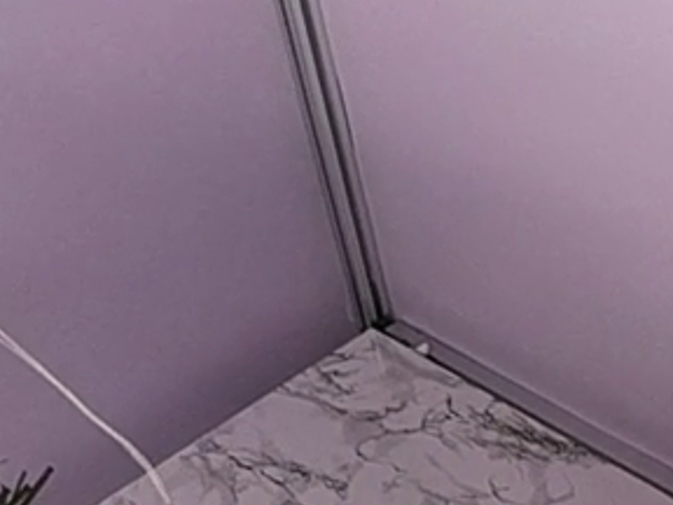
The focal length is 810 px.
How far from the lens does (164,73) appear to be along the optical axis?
68.7cm

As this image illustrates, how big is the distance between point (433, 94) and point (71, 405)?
42.1 cm

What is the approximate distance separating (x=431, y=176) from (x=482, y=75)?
0.134 metres

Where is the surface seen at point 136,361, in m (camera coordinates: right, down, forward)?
(-0.188, 0.099, 0.737)

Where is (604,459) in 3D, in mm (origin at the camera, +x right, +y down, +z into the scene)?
(215, 164, 608)

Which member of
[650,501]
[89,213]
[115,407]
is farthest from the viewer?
[115,407]

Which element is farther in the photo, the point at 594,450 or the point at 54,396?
the point at 54,396

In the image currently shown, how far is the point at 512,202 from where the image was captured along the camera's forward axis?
629 millimetres

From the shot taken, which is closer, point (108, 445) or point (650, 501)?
point (650, 501)

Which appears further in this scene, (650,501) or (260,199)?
(260,199)

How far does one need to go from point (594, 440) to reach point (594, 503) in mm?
73

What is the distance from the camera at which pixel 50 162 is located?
64.3cm

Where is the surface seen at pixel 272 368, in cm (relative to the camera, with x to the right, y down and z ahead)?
(-6.7, 12.0, 83.5)

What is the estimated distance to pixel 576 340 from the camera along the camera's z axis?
0.635 meters

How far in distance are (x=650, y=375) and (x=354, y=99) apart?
368 mm

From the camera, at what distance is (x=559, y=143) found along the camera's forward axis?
55.5cm

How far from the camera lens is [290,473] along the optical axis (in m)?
0.678

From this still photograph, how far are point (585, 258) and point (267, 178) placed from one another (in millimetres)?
328

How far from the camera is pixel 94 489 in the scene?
736mm

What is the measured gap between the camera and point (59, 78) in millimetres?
631

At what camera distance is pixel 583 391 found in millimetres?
655

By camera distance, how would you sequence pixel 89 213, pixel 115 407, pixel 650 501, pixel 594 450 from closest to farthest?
pixel 650 501 → pixel 594 450 → pixel 89 213 → pixel 115 407

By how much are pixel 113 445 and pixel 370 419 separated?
0.820 ft
